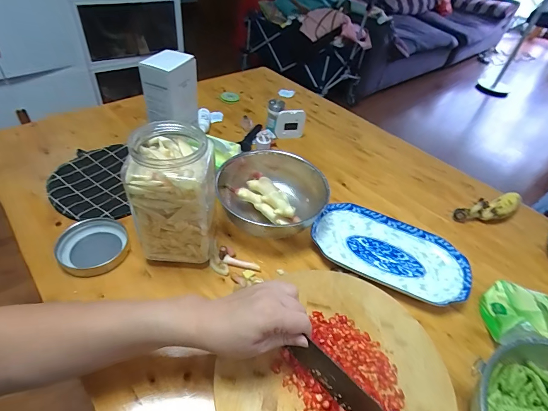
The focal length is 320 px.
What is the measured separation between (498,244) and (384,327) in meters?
0.362

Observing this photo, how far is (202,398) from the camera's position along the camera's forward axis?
41.7cm

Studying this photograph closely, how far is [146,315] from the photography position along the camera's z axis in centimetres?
36.0

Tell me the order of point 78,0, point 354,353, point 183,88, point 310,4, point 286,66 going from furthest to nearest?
point 286,66
point 310,4
point 78,0
point 183,88
point 354,353

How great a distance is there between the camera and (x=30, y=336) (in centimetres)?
33.1

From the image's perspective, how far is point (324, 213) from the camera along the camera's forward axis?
2.120ft

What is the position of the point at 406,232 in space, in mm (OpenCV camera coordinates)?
(265, 53, 635)

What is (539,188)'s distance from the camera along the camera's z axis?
221.2cm

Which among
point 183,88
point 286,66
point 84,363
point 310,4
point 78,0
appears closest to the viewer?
point 84,363

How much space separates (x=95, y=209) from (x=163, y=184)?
263 millimetres

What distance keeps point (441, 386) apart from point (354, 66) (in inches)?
78.68

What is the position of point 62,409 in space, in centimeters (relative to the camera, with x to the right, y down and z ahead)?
(-65.2, 62.8, 98.1)

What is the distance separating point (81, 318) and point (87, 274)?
0.594 feet

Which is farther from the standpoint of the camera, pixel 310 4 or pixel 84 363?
pixel 310 4

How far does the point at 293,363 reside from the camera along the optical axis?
0.432 metres

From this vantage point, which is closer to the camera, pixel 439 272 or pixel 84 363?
pixel 84 363

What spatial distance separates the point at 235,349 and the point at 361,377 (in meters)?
0.193

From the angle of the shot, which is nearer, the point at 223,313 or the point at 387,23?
the point at 223,313

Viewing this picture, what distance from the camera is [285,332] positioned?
369 mm

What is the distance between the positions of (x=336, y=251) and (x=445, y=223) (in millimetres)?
277

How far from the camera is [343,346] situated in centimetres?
45.9

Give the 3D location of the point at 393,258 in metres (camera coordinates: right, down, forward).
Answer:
(0.227, 0.101, 0.605)

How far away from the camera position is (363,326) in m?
0.492
